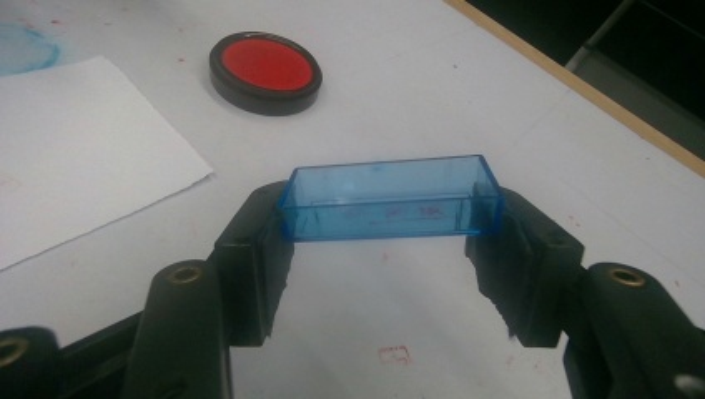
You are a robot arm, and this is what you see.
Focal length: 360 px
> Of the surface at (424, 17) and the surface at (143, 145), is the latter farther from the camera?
No.
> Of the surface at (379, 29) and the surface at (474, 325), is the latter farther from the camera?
No.
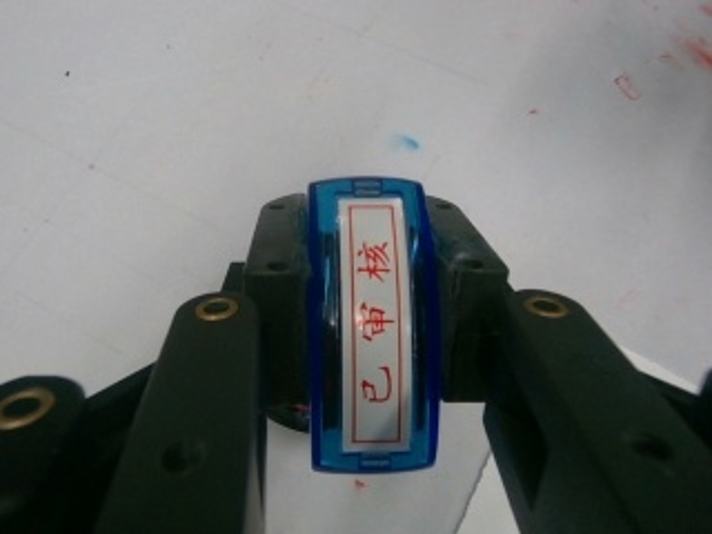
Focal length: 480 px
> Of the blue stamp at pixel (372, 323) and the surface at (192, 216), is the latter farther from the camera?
Yes.
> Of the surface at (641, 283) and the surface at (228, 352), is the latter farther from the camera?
No.
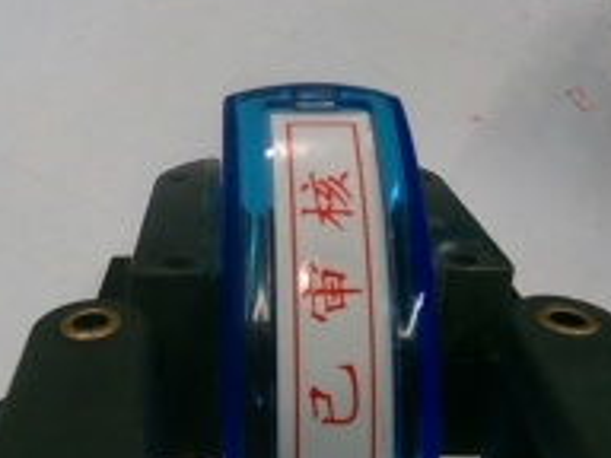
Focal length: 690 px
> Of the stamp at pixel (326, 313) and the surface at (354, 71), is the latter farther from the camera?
Yes.
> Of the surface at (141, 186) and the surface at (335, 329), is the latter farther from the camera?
No.
